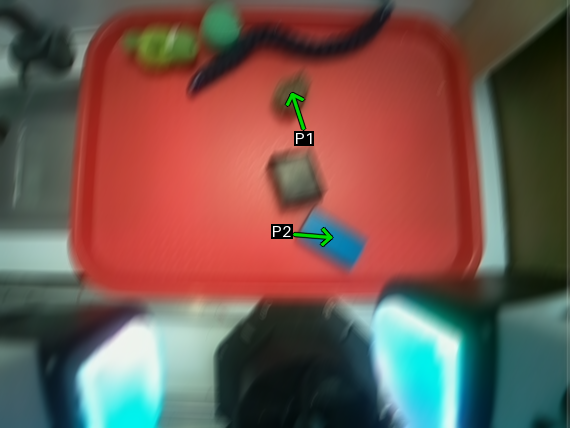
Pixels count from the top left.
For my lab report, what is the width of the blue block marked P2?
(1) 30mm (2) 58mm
1
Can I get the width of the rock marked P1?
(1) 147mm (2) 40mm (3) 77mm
2
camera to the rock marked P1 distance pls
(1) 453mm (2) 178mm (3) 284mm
3
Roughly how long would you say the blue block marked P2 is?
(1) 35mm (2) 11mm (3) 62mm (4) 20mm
3
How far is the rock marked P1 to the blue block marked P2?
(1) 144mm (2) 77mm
1
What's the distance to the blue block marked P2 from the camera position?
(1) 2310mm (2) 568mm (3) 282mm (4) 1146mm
3
